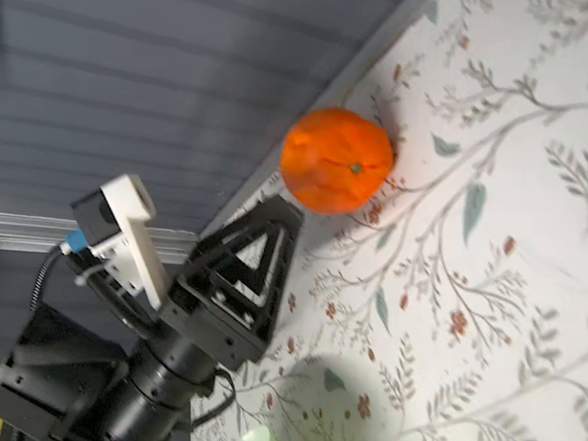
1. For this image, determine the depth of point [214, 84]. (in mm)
~468 mm.
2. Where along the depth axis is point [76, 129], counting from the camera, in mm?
~526 mm.
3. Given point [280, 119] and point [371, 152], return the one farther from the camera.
Point [280, 119].
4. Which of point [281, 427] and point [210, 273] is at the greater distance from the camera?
Point [281, 427].
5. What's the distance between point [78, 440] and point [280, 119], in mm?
~362 mm.
